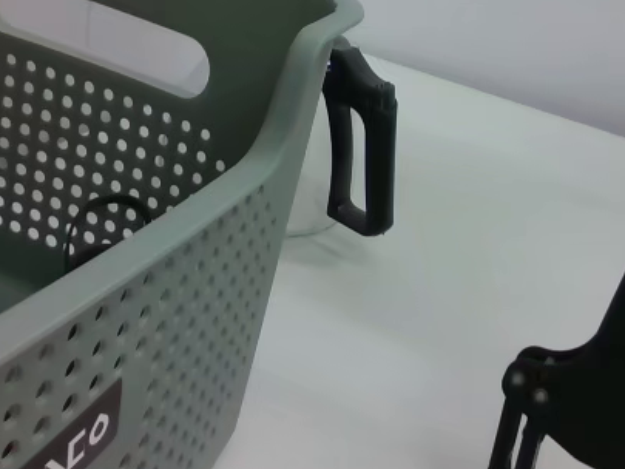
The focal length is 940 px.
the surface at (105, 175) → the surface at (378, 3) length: 59.5 cm
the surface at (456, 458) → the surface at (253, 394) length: 9.7 cm
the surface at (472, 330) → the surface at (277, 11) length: 25.0 cm
